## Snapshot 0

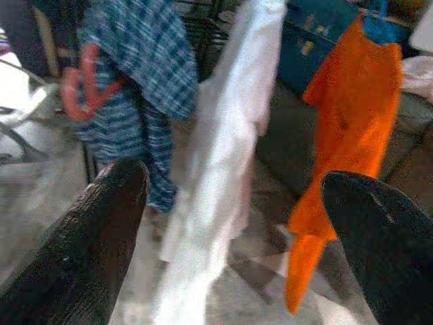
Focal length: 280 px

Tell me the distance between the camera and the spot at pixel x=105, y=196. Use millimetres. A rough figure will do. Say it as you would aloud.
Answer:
sixty-eight millimetres
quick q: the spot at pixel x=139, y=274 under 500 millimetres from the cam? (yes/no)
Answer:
no
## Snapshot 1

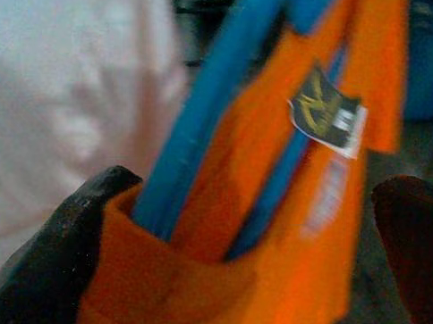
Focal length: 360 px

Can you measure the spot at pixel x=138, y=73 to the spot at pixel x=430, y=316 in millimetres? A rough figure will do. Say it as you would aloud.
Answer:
two hundred sixty-six millimetres
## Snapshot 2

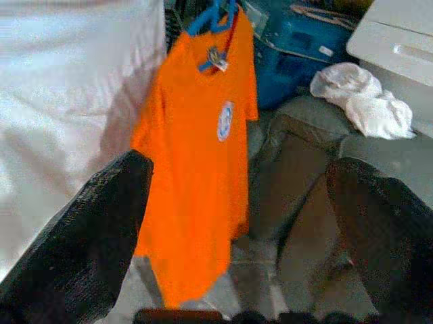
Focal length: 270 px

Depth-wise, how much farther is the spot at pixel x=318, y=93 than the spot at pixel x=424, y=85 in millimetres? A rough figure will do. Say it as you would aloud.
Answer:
one hundred seventeen millimetres
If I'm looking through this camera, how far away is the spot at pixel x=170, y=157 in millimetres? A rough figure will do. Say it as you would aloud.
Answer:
three hundred sixty-three millimetres
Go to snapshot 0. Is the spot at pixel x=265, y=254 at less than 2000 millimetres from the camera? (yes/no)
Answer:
yes
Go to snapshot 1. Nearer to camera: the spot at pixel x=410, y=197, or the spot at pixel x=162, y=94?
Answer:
the spot at pixel x=410, y=197
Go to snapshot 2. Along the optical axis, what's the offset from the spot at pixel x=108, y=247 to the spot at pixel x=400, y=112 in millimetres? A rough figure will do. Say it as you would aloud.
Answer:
four hundred ninety-nine millimetres
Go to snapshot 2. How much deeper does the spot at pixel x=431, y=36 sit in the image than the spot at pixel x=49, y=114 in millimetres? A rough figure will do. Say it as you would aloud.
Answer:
two hundred fourteen millimetres
